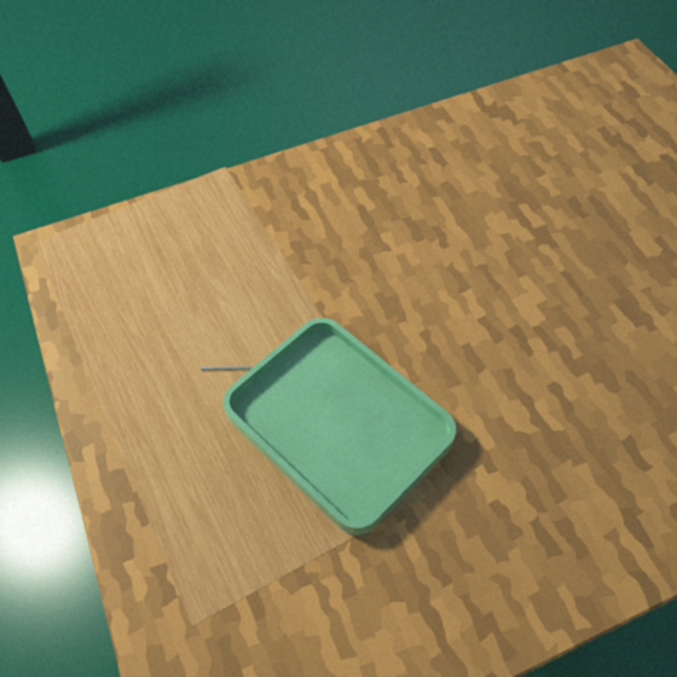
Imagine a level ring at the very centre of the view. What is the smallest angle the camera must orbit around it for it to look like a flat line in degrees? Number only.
58
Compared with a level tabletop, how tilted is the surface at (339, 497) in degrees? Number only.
0
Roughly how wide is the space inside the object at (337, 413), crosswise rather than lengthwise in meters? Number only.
0.15
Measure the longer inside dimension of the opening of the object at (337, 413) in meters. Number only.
0.20
